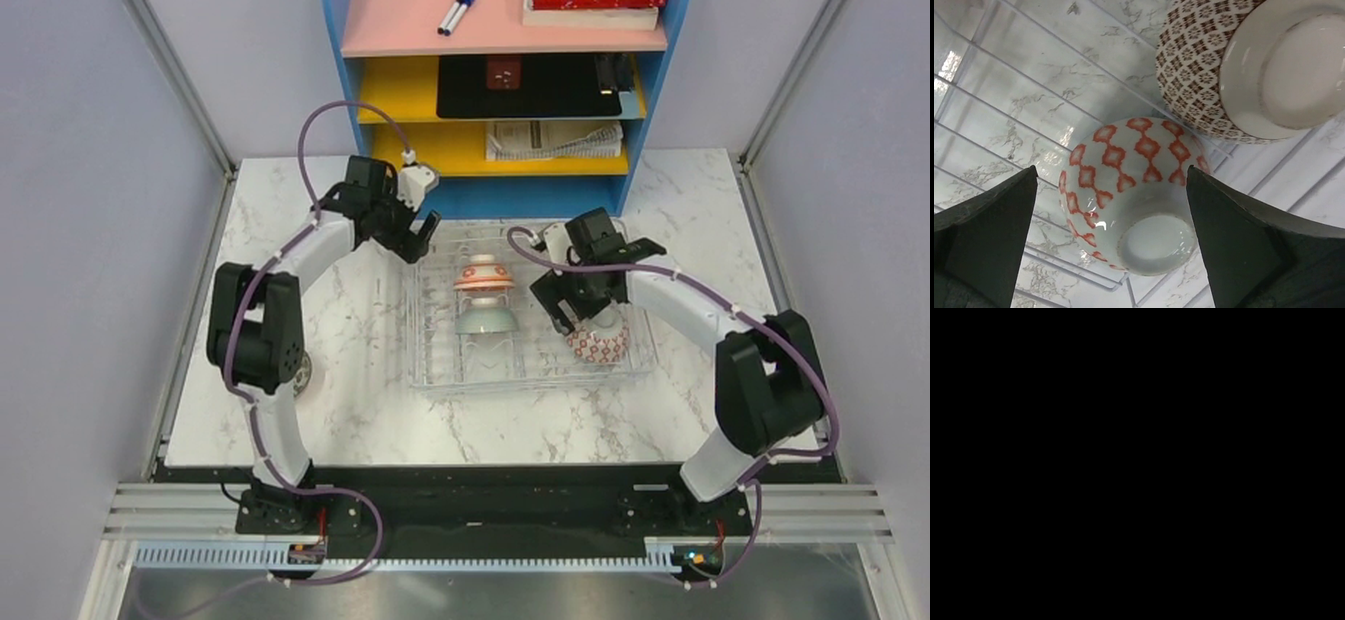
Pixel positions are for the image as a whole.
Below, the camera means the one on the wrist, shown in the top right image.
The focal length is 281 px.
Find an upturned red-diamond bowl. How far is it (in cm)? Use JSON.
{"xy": [1130, 193], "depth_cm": 15.8}
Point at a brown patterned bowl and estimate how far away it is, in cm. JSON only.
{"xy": [1245, 57], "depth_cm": 12.5}
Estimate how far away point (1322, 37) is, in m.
0.12
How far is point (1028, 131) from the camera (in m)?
0.21
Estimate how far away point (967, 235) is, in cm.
8.1
